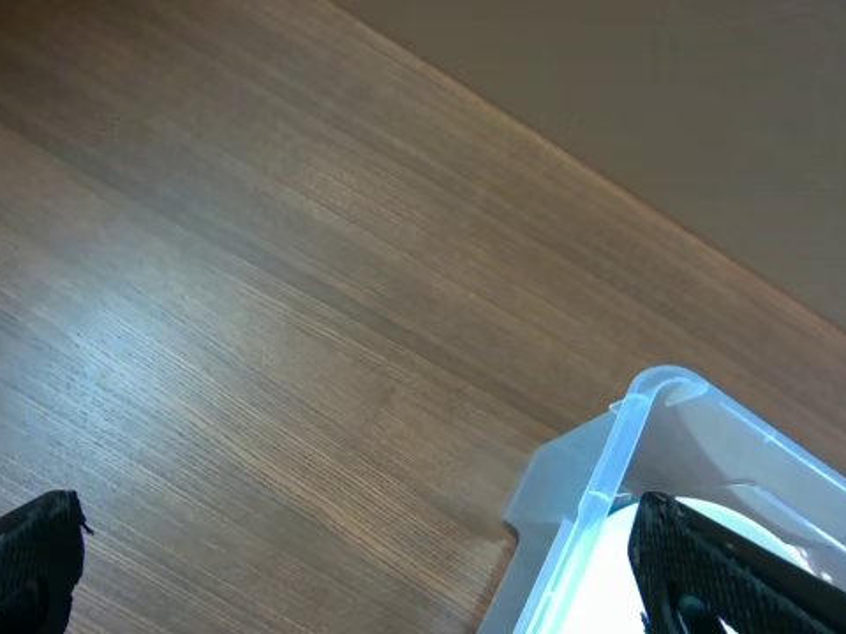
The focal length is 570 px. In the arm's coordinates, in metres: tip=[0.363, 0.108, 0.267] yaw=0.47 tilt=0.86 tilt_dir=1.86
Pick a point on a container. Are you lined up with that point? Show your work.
Container: pixel (679, 442)
Where the gripper would land if lowered straight down: (267, 540)
Error right in the image ≈ 0.228 m
Error up in the image ≈ 0.053 m
Image right, in the arm's axes = (cos(yaw), sin(yaw)) = (cos(0.47), sin(0.47)) = (0.892, 0.453)
Image up, in the arm's axes = (-sin(yaw), cos(yaw)) = (-0.453, 0.892)
Move = error right × image right + error up × image up = 0.228 × (0.892, 0.453) + 0.053 × (-0.453, 0.892) = (0.179, 0.151) m
Goal = tip + move = (0.363, 0.108) + (0.179, 0.151) = (0.542, 0.259) m
Length of the move = √(0.179² + 0.151²) = 0.234 m
Lined up (within 0.02 m)? 0.234 ≥ 0.02, so no
